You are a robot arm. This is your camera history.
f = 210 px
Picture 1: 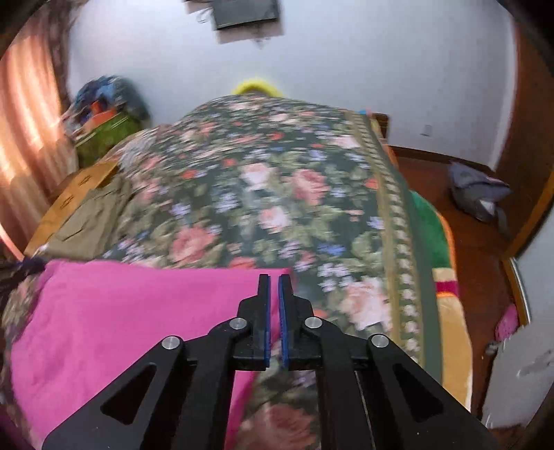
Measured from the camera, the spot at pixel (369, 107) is 116.7 cm away.
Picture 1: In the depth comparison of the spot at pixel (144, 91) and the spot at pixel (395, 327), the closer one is the spot at pixel (395, 327).
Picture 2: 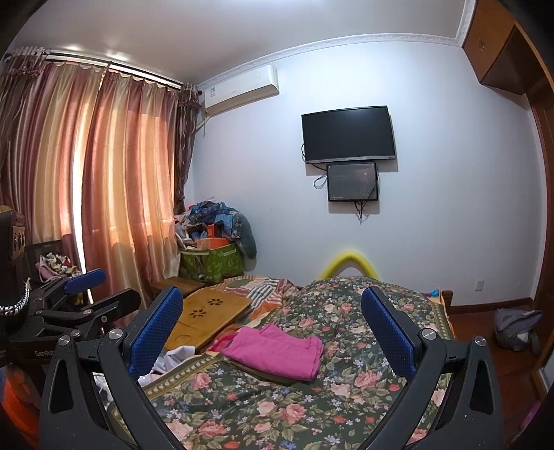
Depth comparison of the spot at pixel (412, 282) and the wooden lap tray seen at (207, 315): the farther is the spot at pixel (412, 282).
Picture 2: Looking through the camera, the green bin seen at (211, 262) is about 174.1 cm away.
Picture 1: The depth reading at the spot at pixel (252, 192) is 27.6 cm.
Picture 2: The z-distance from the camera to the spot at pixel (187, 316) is 87.3 cm.
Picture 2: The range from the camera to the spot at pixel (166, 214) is 191.8 cm.
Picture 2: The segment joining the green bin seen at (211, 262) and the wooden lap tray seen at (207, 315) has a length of 88.2 cm.
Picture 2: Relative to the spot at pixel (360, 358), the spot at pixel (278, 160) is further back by 138.9 cm.
